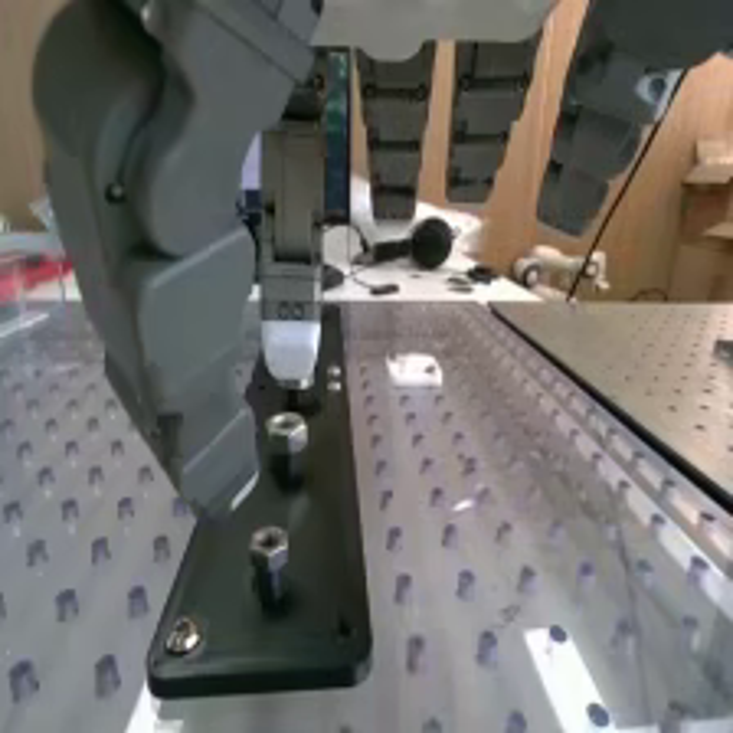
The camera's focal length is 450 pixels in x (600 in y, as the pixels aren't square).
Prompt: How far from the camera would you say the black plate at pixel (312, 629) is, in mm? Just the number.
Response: 146

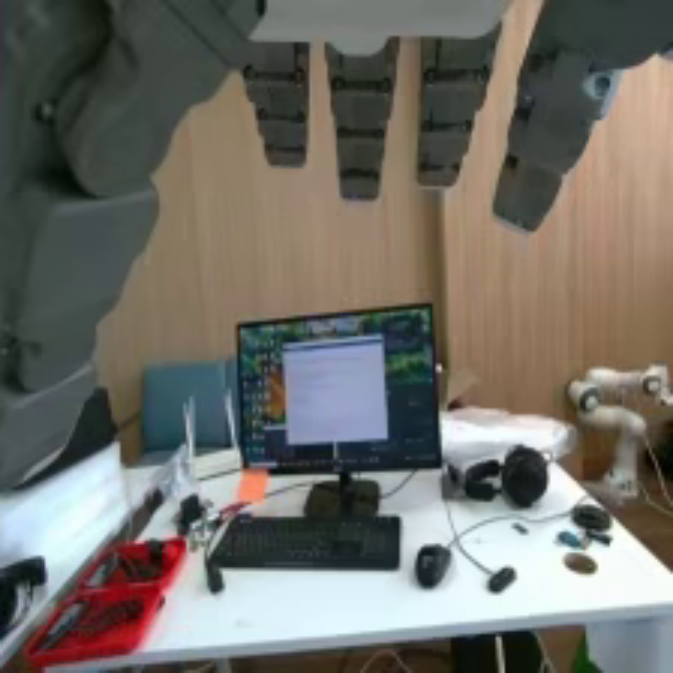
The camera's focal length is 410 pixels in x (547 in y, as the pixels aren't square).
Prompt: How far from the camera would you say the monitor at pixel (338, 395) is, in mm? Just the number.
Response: 1106

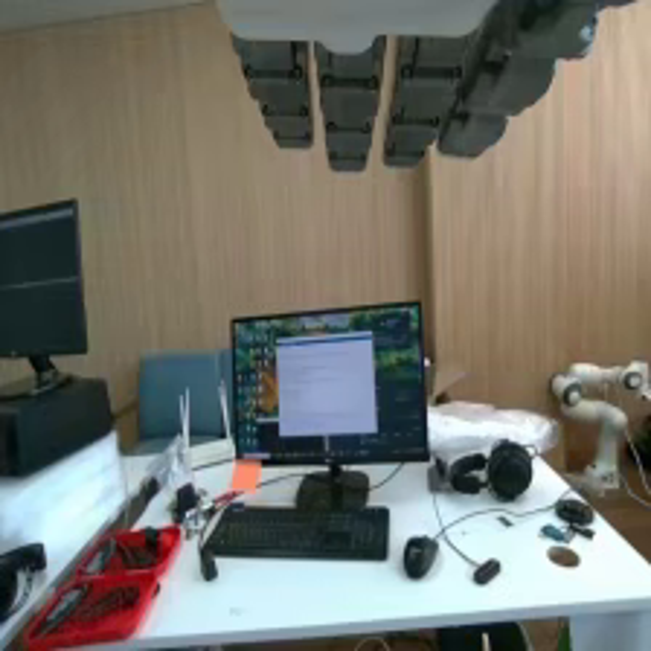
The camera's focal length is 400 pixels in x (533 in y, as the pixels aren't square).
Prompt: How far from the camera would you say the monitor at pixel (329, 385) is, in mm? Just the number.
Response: 1104

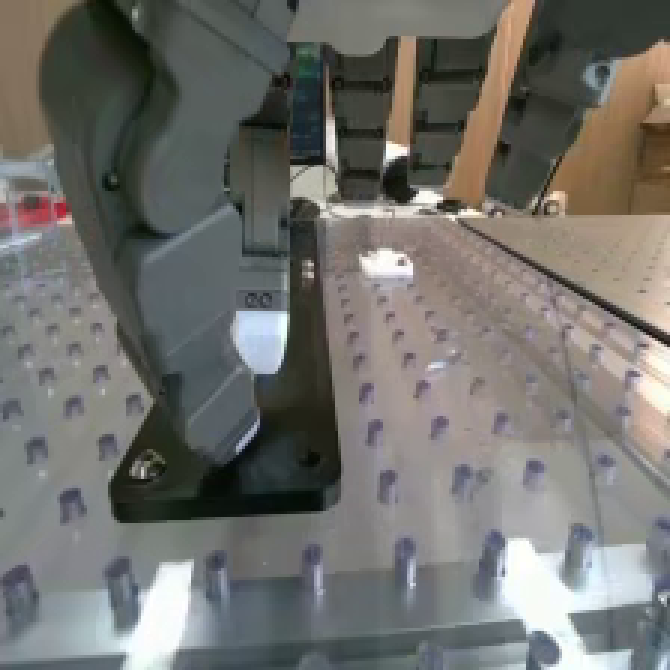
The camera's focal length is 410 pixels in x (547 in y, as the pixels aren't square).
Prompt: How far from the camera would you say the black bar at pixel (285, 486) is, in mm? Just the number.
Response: 120

